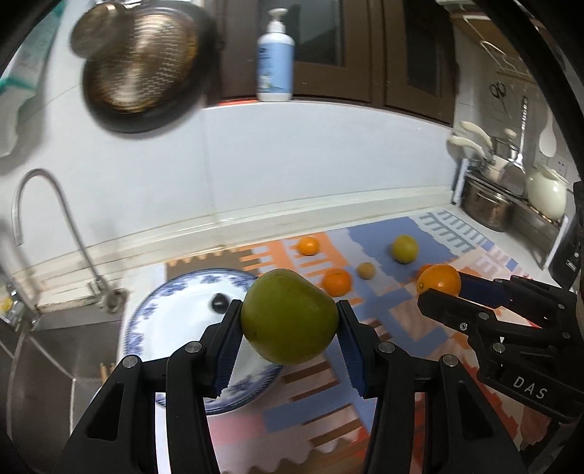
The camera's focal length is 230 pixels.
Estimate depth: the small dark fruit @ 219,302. 26.4 cm
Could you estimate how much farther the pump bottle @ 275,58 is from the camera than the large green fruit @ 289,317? 16.9 cm
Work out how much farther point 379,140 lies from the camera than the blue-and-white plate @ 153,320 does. 15.8 cm
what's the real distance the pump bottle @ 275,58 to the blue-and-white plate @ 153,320 43.2 cm
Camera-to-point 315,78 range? 35.5 cm
